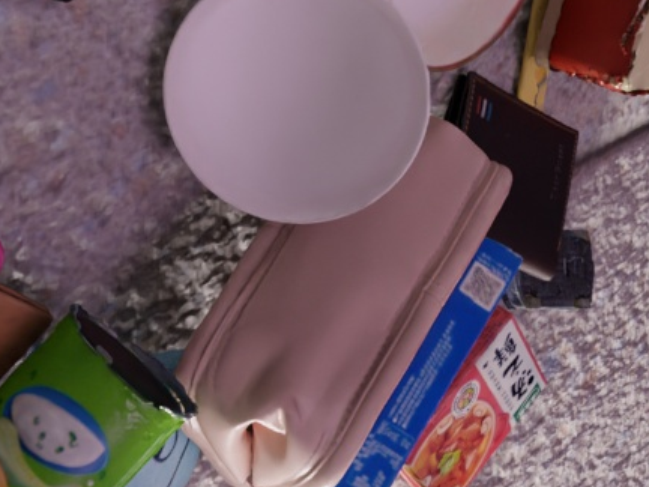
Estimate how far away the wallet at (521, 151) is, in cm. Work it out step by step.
Endpoints: (465, 72), (546, 280)
Real size ≈ 13.2 cm
Size in pixels = √((546 - 465)² + (280 - 72)²) = 223 px
Focal length ≈ 1380 px
Depth = focal length × real size / size in pixels = 1380 × 13.2 / 223 = 81.7 cm
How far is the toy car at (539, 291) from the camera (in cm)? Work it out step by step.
Endpoints: (506, 294), (593, 294)
Real size ≈ 5.7 cm
Size in pixels = 593 - 506 = 87 px
Depth = focal length × real size / size in pixels = 1380 × 5.7 / 87 = 90.4 cm
